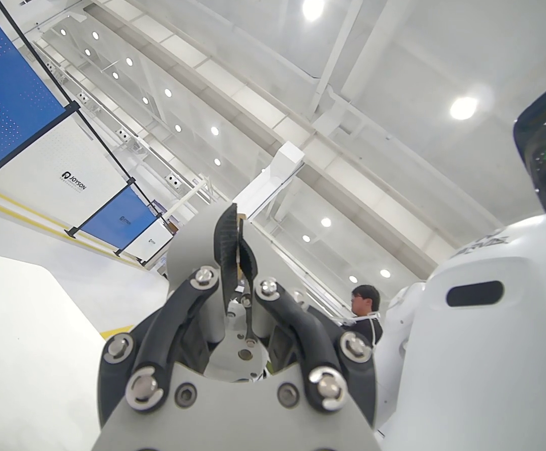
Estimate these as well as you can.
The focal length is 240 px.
How far is point <216, 176> from where the picture was taken? (in centimetres) Return JSON. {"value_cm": 751.8}
How much further from the camera does point <345, 158> appear to be than point <280, 376>? (in centimetres) Return JSON. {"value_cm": 578.2}
Looking at this photo, what's the depth of point <203, 47>? (in centimetres) Return JSON. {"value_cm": 617.8}
What's the distance to point <28, 449> from the camera position? (in centimetres) Return JSON. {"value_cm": 21.5}
Camera distance of point <133, 444>? (in centimetres) Return JSON. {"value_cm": 5.2}
Please verify whether the lens is less than 10 cm from point <162, 408>. Return JSON. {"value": true}
Point <162, 408> is how far from point <216, 176>? (in centimetres) Return JSON. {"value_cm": 783.5}
